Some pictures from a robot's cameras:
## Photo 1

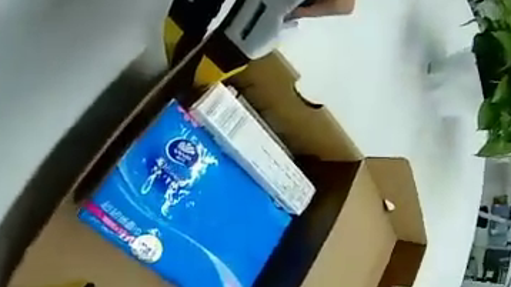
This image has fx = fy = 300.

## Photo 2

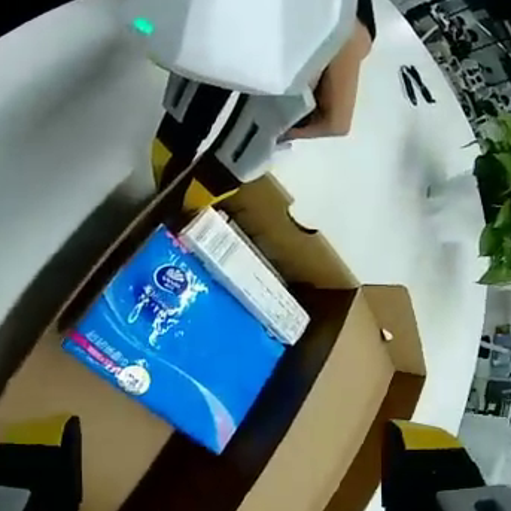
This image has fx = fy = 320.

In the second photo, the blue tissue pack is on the left.
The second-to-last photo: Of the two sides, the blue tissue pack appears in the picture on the left.
